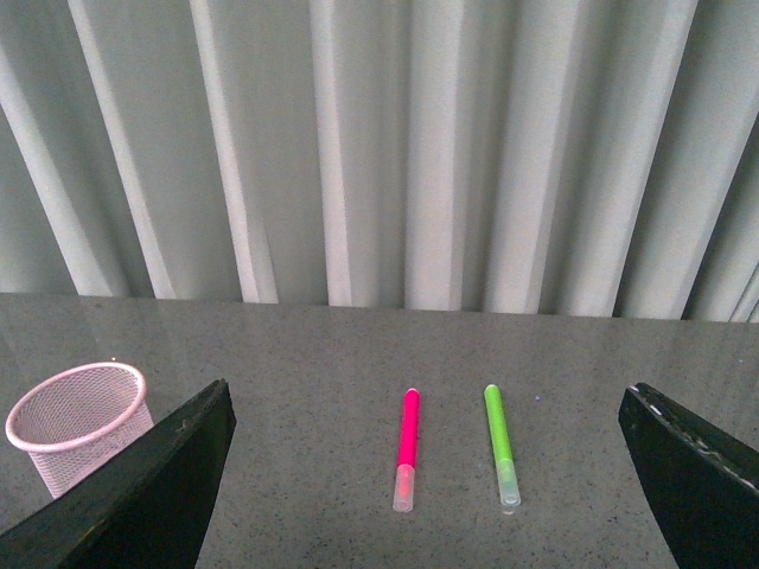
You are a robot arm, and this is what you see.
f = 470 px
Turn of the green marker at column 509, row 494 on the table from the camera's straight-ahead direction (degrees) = 5°
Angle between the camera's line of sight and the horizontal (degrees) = 28°
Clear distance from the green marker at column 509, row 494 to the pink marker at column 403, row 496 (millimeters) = 65 mm
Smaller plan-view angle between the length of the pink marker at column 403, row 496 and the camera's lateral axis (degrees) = 83°
